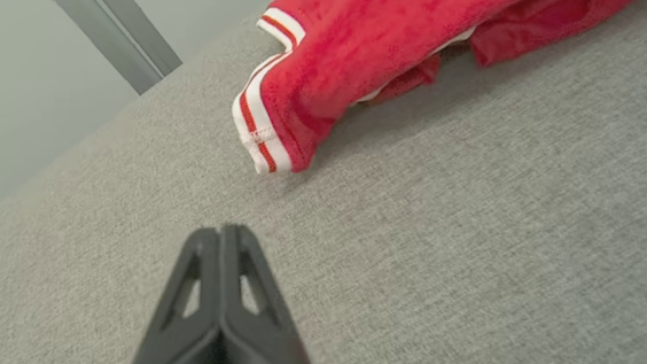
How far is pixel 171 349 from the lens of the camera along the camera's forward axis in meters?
0.074

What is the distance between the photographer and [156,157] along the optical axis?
33.1 cm

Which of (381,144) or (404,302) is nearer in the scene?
(404,302)

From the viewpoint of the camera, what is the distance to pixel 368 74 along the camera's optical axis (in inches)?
8.75

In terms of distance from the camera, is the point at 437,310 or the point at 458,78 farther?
the point at 458,78

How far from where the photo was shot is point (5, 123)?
2.258 feet

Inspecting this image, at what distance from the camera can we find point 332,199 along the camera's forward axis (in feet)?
0.784

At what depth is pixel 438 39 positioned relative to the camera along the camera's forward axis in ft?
0.708

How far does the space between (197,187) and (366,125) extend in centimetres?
9.1

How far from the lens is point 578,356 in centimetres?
16.7

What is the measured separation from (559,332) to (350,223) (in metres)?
0.081

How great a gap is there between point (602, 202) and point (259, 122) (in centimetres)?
12.3

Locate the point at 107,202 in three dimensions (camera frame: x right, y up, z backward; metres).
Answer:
(-0.128, -0.012, -0.320)

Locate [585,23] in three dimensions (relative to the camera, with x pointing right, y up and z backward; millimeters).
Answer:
(95, 59, -236)

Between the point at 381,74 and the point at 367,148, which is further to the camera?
the point at 367,148

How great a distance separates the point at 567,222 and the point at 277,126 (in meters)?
0.108

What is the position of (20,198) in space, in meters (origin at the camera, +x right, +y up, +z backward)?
(-0.238, -0.012, -0.411)

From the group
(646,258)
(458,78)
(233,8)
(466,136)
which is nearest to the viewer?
(646,258)

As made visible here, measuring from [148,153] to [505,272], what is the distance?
22.6cm

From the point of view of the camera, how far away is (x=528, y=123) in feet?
0.731

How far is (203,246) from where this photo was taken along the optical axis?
95 millimetres

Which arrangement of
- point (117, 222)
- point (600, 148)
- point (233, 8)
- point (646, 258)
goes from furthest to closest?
point (233, 8) > point (117, 222) > point (600, 148) > point (646, 258)

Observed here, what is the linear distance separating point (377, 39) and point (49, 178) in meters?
0.295
